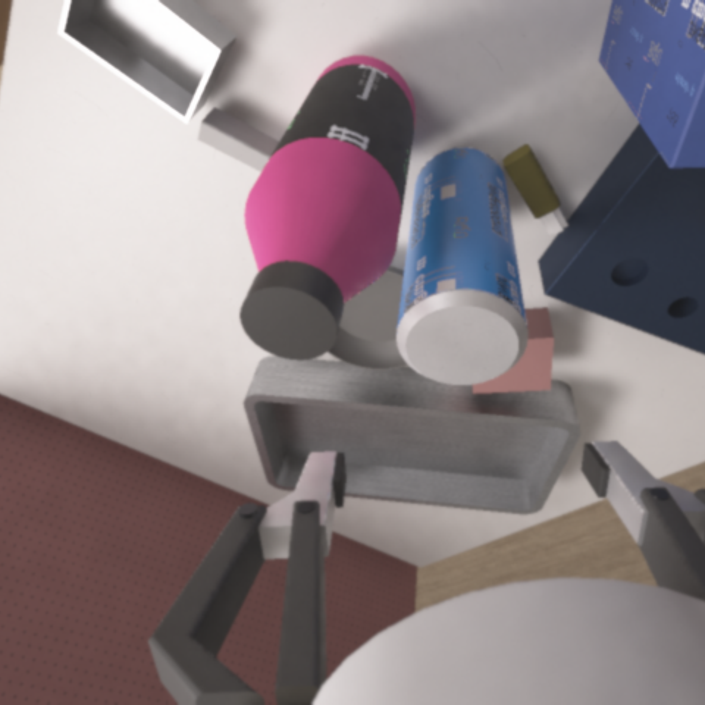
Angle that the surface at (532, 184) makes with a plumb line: 89°
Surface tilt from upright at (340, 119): 0°
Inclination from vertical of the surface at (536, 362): 90°
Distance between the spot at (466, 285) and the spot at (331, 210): 5.8 centimeters
